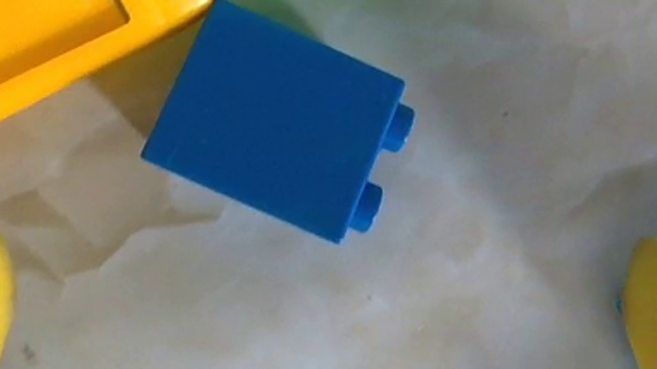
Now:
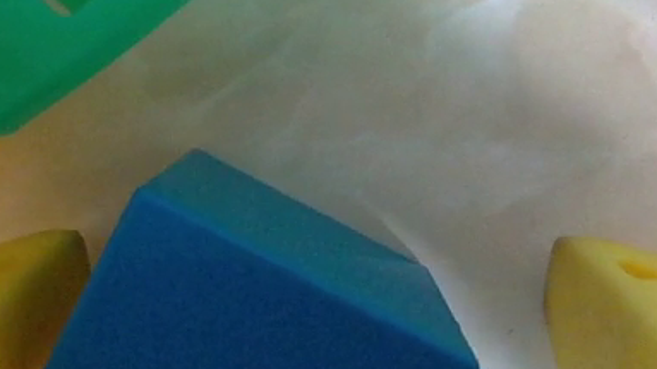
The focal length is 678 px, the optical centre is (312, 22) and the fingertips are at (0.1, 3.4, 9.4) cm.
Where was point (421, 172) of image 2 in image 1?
[426, 41]
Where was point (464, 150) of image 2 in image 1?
[452, 31]
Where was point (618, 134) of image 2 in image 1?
[543, 30]
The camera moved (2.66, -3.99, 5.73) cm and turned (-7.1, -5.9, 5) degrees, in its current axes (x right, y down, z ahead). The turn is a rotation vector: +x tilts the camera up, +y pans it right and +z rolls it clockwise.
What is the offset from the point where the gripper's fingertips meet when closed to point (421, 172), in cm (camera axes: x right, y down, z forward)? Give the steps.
Match in image 1: (426, 41)
Lens distortion: small
With the camera's turn undone = (426, 41) rotated by (7.1, 5.9, -5) degrees = (498, -57)
Shift in y = -57 - 172 = -229 px
Pixels from centre = -57 - 22 = -79 px
Depth = (focal length · move down - pixels from centre · move ahead) / shift = (678 · (-3.99) - (-79) · 5.73) / (-229) = (-2705.22 - (-452.67)) / (-229) = -2252.55 / (-229) = 9.8 cm
Right of the camera = (x - centre x) · depth / focal length = (421 - 312) · 9.8 / 678 = 1.6 cm
Down from the camera = (y - centre y) · depth / focal length = (172 - 22) · 9.8 / 678 = 2.2 cm
Offset = (right, down, depth) - fingertips = (1.6, 2.2, 9.8) - (0.1, 3.4, 9.4) = (1.5, -1.2, 0.4) cm
If I closed now, would that point be between the fingertips? maybe
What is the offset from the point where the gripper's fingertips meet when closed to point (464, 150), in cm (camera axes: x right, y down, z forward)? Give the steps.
Match in image 1: (452, 31)
Lens distortion: small
With the camera's turn undone = (452, 31) rotated by (7.1, 5.9, -5) degrees = (524, -70)
Shift in y = -70 - 150 = -220 px
Pixels from centre = -70 - 22 = -92 px
Depth = (focal length · move down - pixels from centre · move ahead) / shift = (678 · (-3.99) - (-92) · 5.73) / (-220) = (-2705.22 - (-527.16)) / (-220) = -2178.06 / (-220) = 9.9 cm
Right of the camera = (x - centre x) · depth / focal length = (464 - 312) · 9.9 / 678 = 2.2 cm
Down from the camera = (y - centre y) · depth / focal length = (150 - 22) · 9.9 / 678 = 1.9 cm
Offset = (right, down, depth) - fingertips = (2.2, 1.9, 9.9) - (0.1, 3.4, 9.4) = (2.1, -1.5, 0.5) cm
If I closed now, would that point be between the fingertips? maybe
